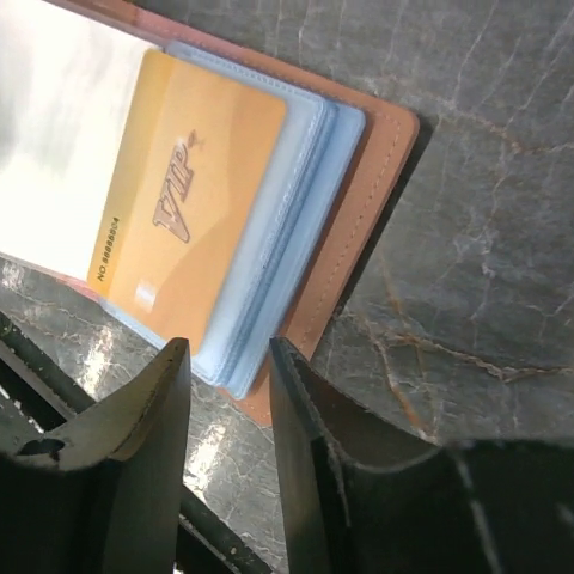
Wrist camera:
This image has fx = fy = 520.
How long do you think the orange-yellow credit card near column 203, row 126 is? It measures roughly 8.5cm.
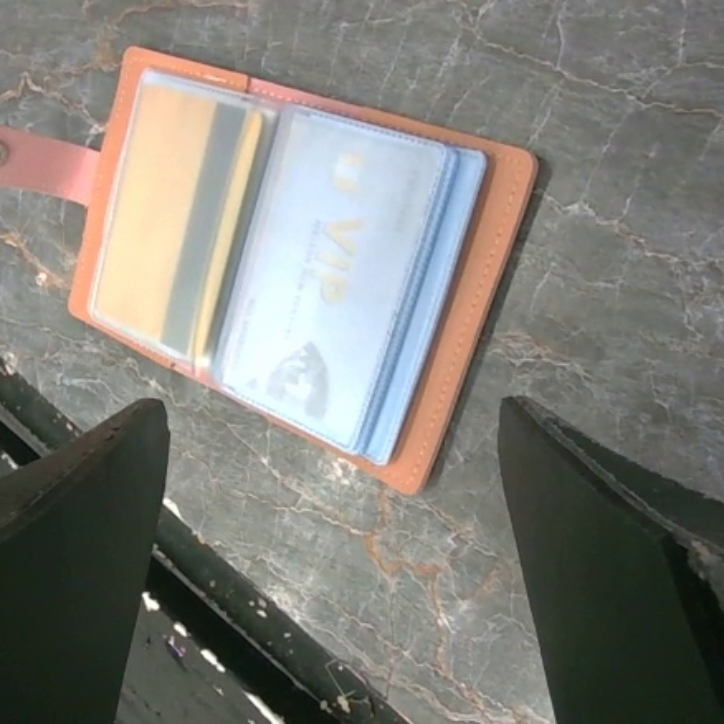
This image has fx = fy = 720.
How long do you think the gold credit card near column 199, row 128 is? It measures roughly 9.0cm.
